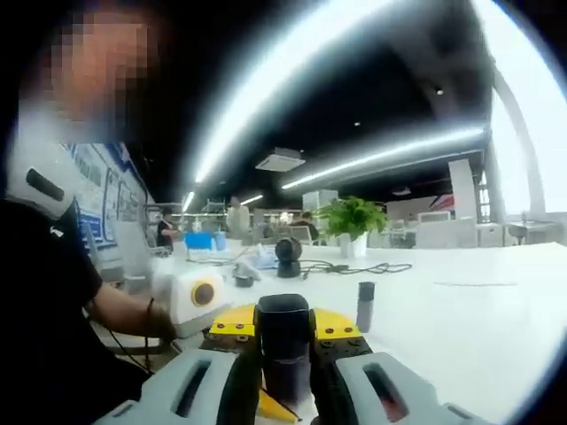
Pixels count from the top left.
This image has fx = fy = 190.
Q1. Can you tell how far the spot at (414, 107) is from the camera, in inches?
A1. Roughly 83.2in

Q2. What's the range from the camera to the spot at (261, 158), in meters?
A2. Roughly 4.089m

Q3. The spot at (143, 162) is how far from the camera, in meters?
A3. Roughly 3.246m

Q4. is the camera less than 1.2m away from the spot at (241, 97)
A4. No

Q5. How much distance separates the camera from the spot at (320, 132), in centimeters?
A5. Roughly 315.2cm

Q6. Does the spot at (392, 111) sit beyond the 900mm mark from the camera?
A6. Yes

